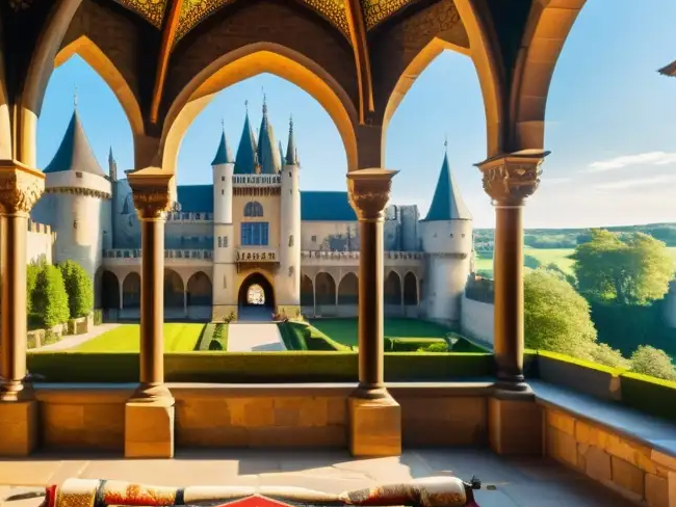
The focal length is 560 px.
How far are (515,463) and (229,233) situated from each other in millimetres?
37670

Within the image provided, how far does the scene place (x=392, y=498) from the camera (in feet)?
17.0

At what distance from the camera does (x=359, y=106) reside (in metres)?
7.94

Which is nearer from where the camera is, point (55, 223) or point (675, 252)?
point (55, 223)

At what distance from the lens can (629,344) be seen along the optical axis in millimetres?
40956

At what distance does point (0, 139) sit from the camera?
19.9 feet

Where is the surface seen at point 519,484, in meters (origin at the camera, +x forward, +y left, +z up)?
(6.15, -1.84, -2.39)

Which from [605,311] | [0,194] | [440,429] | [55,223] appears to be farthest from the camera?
[605,311]

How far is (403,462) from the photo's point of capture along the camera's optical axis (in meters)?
6.85

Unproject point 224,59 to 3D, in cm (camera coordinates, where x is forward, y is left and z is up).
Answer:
(786, 166, 280)

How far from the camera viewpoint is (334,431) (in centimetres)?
743

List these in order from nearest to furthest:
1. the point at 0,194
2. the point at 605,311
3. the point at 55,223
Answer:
the point at 0,194, the point at 55,223, the point at 605,311

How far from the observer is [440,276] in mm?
44157

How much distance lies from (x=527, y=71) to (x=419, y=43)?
162cm

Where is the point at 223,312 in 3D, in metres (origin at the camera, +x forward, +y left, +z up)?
(40.51, 8.55, -4.31)

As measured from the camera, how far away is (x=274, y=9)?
7.90 metres

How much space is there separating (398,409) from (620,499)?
93.4 inches

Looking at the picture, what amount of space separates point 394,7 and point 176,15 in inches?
117

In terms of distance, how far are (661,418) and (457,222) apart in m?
38.2

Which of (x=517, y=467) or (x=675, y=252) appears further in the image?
(x=675, y=252)

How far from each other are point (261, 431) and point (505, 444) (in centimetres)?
302

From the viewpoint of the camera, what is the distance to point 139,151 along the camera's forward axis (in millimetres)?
7716

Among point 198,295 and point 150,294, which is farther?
point 198,295
